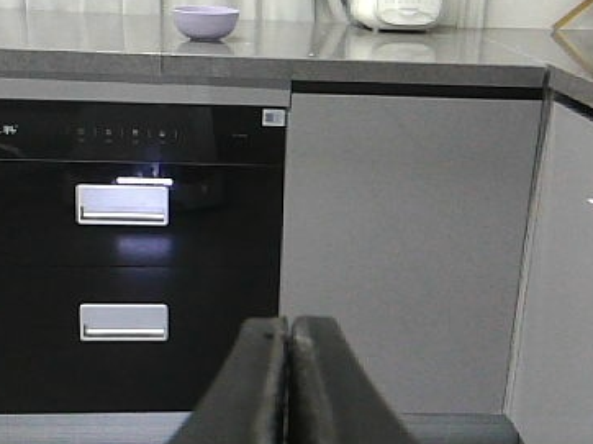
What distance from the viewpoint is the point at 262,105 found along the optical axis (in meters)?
1.441

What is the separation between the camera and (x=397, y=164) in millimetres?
1493

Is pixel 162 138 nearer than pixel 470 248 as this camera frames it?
Yes

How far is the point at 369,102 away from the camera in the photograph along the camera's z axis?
4.741 ft

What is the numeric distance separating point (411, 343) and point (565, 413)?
13.52 inches

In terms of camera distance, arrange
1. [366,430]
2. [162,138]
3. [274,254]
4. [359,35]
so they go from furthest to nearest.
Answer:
[359,35] → [274,254] → [162,138] → [366,430]

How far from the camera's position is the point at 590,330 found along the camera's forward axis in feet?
4.191

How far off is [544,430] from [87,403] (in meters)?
0.861

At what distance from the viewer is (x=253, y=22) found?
193.2 centimetres

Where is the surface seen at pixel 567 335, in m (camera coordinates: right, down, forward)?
(0.443, 0.184, 1.360)

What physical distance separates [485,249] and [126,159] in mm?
692

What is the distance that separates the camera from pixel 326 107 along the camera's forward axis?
1445 mm

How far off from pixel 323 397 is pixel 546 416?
1468 mm

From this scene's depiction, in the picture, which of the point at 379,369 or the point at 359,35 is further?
the point at 359,35

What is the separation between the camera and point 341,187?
1503 mm

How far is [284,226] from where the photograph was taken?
5.007 feet

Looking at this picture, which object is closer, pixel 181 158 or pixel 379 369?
pixel 181 158

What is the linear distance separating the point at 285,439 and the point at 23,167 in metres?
1.440

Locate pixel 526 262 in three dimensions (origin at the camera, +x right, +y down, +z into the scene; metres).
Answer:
(0.435, 0.077, 1.561)

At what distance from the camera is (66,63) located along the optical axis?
137.7cm

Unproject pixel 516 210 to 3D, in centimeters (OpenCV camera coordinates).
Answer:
(41.3, -2.2, 154.1)

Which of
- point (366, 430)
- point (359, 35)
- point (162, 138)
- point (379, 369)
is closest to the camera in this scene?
point (366, 430)

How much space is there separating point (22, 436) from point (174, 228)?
53.8 centimetres
